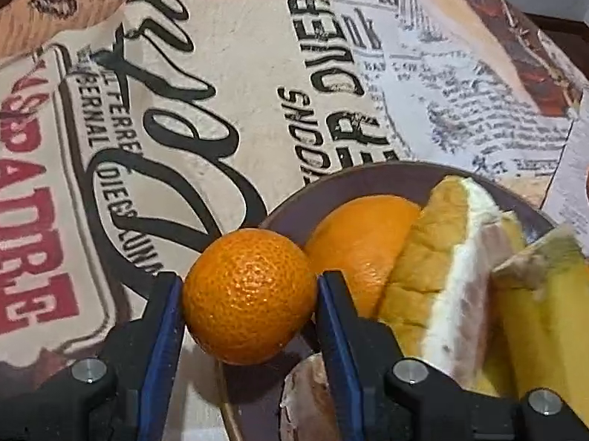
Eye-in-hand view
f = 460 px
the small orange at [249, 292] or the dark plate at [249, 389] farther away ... the dark plate
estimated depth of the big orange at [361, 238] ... 156 millimeters
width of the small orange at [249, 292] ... 31 millimeters
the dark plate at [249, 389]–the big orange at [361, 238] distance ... 66 millimeters
